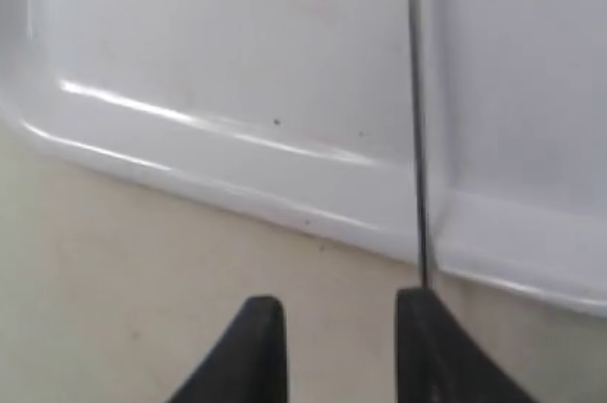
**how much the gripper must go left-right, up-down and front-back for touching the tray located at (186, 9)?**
Estimate: 3.6cm to the left, 4.5cm up and 7.7cm forward.

